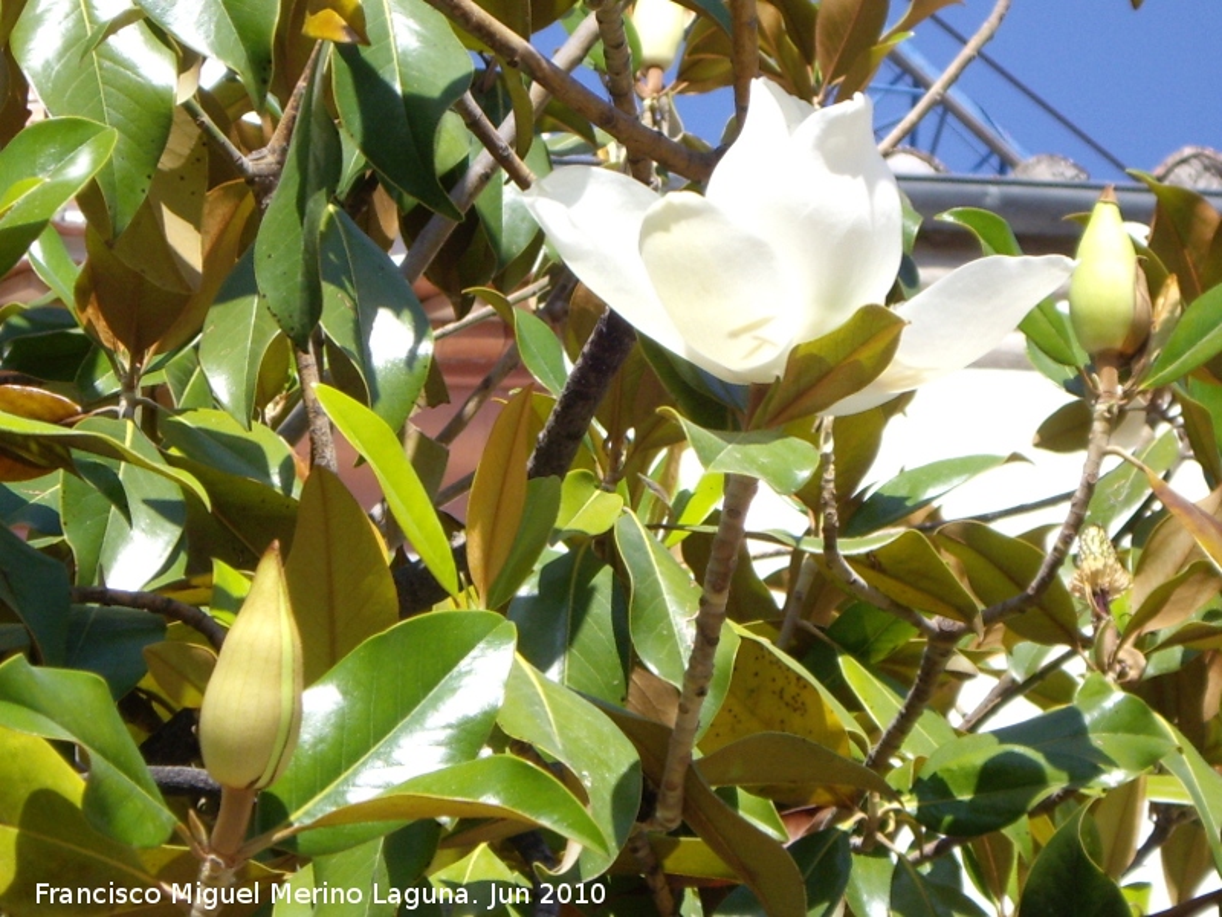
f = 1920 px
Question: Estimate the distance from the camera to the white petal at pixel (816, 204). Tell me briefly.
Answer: The depth is 28.9 inches.

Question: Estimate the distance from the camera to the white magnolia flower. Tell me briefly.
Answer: The depth is 29.1 inches.

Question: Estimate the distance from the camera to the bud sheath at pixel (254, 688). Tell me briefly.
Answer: The depth is 28.5 inches.

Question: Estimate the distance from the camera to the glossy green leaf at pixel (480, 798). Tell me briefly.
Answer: The depth is 30.0 inches.

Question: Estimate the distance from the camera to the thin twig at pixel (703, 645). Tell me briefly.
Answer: The depth is 31.9 inches.

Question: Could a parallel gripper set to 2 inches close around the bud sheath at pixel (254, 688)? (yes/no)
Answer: Yes.

